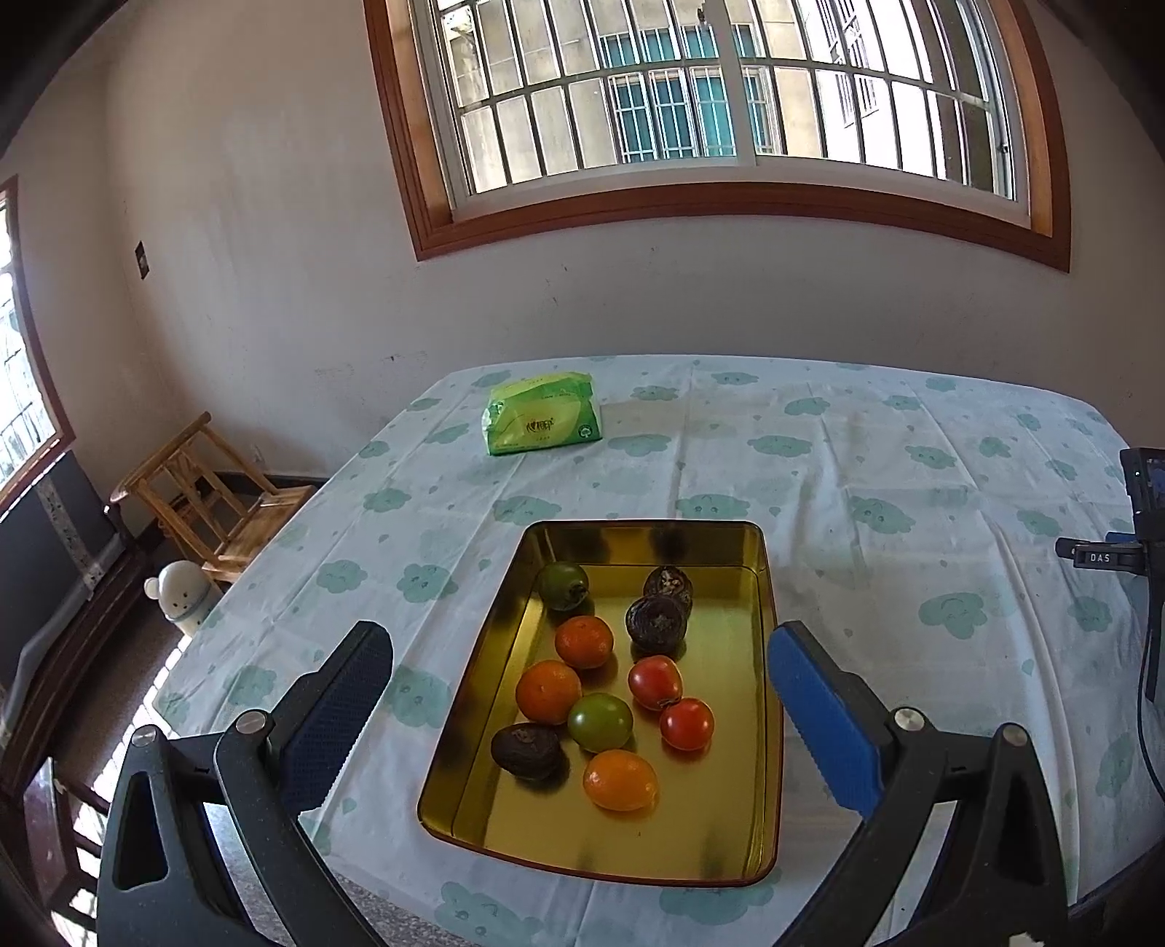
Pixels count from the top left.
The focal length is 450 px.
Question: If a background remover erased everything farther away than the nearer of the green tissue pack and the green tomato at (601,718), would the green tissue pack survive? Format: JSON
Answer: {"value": "no"}

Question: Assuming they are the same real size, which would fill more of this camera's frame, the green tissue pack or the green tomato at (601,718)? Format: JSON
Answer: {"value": "the green tomato"}

